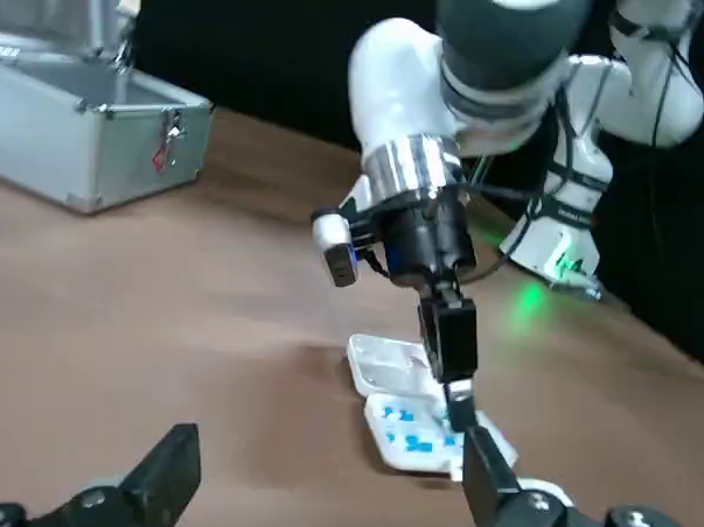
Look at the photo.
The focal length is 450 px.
Measured at the fingertips, my distance to the metal case at (x=96, y=134) is forty-four centimetres.
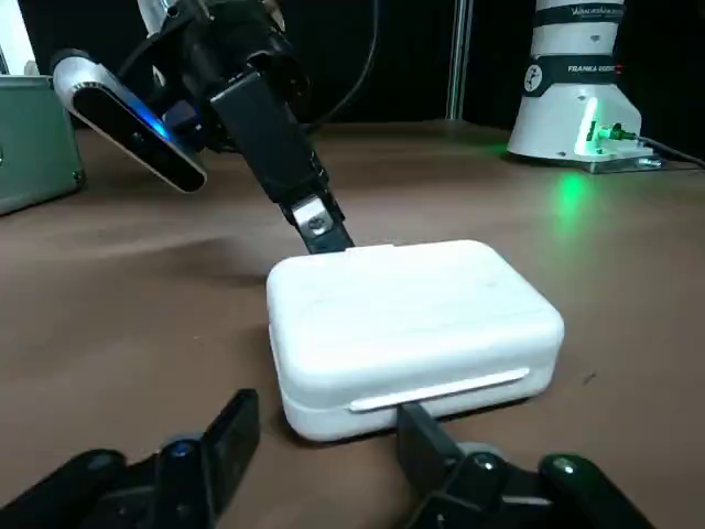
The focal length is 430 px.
Measured at the fingertips, my distance to the small white medicine box at (x=378, y=327) is four centimetres.
